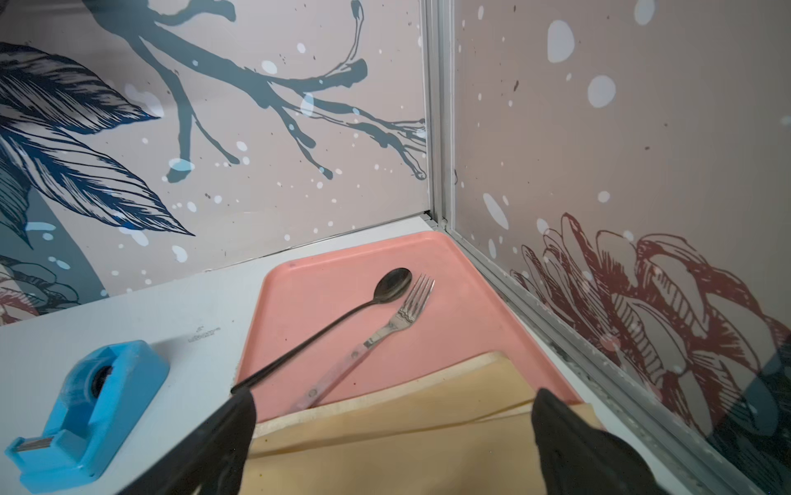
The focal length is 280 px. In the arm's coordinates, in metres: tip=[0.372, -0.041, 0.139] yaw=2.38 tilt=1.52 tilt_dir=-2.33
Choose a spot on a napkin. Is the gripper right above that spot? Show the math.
Napkin: at (385, 432)
Spot straight below the gripper: below the picture
Gap right in the picture ≈ -0.016 m
Gap up in the picture ≈ 0.058 m
Picture right, in the arm's axes = (cos(yaw), sin(yaw)) = (cos(2.38), sin(2.38)) = (-0.724, 0.690)
Picture up, in the arm's axes = (-sin(yaw), cos(yaw)) = (-0.690, -0.724)
Move = gap right × picture right + gap up × picture up = -0.016 × (-0.724, 0.690) + 0.058 × (-0.690, -0.724) = (-0.028, -0.053) m
Target = tip + move = (0.372, -0.041) + (-0.028, -0.053) = (0.344, -0.094) m
Distance to move = √((-0.028)² + (-0.053)²) = 0.060 m
Lined up (within 0.02 m)? 0.060 ≥ 0.02, so no
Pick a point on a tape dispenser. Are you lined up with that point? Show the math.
Tape dispenser: at (90, 407)
Spot straight below the gripper: below the picture
Gap right in the picture ≈ -0.256 m
Gap up in the picture ≈ 0.078 m
Picture right, in the arm's axes = (cos(yaw), sin(yaw)) = (cos(2.38), sin(2.38)) = (-0.724, 0.690)
Picture up, in the arm's axes = (-sin(yaw), cos(yaw)) = (-0.690, -0.724)
Move = gap right × picture right + gap up × picture up = -0.256 × (-0.724, 0.690) + 0.078 × (-0.690, -0.724) = (0.132, -0.233) m
Target = tip + move = (0.372, -0.041) + (0.132, -0.233) = (0.504, -0.274) m
Distance to move = √(0.132² + (-0.233)²) = 0.268 m
Lined up (within 0.02 m)? 0.268 ≥ 0.02, so no
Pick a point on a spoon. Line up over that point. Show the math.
Spoon: at (391, 285)
Spot straight below the gripper: below the picture
Gap right in the picture ≈ -0.011 m
Gap up in the picture ≈ 0.217 m
Picture right, in the arm's axes = (cos(yaw), sin(yaw)) = (cos(2.38), sin(2.38)) = (-0.724, 0.690)
Picture up, in the arm's axes = (-sin(yaw), cos(yaw)) = (-0.690, -0.724)
Move = gap right × picture right + gap up × picture up = -0.011 × (-0.724, 0.690) + 0.217 × (-0.690, -0.724) = (-0.142, -0.165) m
Target = tip + move = (0.372, -0.041) + (-0.142, -0.165) = (0.230, -0.206) m
Distance to move = √((-0.142)² + (-0.165)²) = 0.218 m
Already lined up (within 0.02 m)? 0.218 ≥ 0.02, so no
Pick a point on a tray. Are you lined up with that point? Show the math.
Tray: at (308, 291)
Spot straight below the gripper: below the picture
Gap right in the picture ≈ -0.122 m
Gap up in the picture ≈ 0.232 m
Picture right, in the arm's axes = (cos(yaw), sin(yaw)) = (cos(2.38), sin(2.38)) = (-0.724, 0.690)
Picture up, in the arm's axes = (-sin(yaw), cos(yaw)) = (-0.690, -0.724)
Move = gap right × picture right + gap up × picture up = -0.122 × (-0.724, 0.690) + 0.232 × (-0.690, -0.724) = (-0.072, -0.252) m
Target = tip + move = (0.372, -0.041) + (-0.072, -0.252) = (0.300, -0.293) m
Distance to move = √((-0.072)² + (-0.252)²) = 0.262 m
Lined up (within 0.02 m)? 0.262 ≥ 0.02, so no
